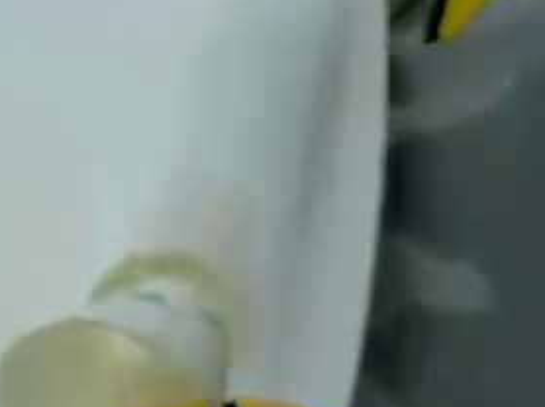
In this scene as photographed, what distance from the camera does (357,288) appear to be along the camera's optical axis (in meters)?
0.267

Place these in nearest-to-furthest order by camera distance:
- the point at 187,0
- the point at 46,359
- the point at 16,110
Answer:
the point at 46,359
the point at 16,110
the point at 187,0

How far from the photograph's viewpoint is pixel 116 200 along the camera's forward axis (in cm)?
24.4

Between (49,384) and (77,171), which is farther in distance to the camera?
(77,171)

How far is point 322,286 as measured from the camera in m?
0.263

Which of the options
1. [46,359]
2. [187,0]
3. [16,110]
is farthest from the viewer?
[187,0]

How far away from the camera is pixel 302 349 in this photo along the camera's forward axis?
0.851ft

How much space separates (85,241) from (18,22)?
0.167 meters

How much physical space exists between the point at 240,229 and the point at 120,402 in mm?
168

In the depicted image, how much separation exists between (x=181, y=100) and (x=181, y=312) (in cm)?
16.4

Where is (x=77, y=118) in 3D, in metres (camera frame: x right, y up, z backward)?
(-0.122, 0.056, -0.242)

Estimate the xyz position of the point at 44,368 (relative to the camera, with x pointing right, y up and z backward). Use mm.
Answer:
(-59, -44, -92)

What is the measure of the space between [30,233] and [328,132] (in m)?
0.203

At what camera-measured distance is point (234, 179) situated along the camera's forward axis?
25.7cm

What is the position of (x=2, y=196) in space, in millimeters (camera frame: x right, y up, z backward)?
(-173, 6, -230)

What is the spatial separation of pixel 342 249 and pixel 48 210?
0.622ft

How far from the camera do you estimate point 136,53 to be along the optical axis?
25.1 centimetres

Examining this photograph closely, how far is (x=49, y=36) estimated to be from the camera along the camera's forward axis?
241 mm

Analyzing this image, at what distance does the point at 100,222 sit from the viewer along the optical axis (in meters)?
0.242

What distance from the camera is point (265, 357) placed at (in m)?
0.255

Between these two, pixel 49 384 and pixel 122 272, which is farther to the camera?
pixel 122 272

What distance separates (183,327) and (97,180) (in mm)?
161

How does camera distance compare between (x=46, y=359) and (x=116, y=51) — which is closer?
(x=46, y=359)
